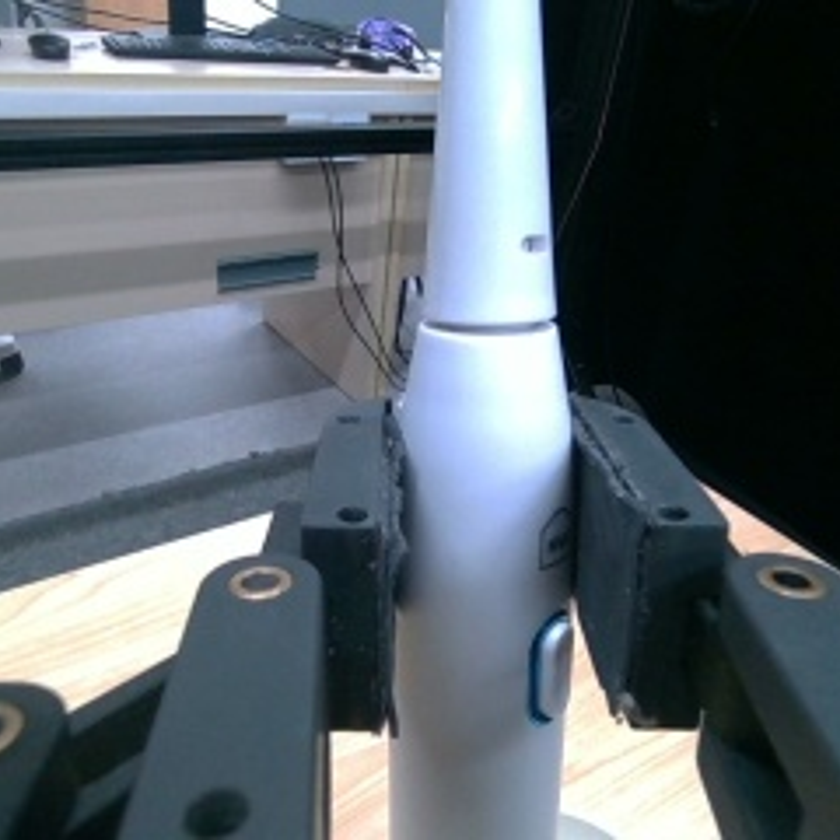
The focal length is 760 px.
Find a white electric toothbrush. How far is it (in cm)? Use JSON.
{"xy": [484, 645], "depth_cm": 9.8}
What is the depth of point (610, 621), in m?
0.085
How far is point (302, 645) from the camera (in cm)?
6.3
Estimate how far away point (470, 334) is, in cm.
9.3
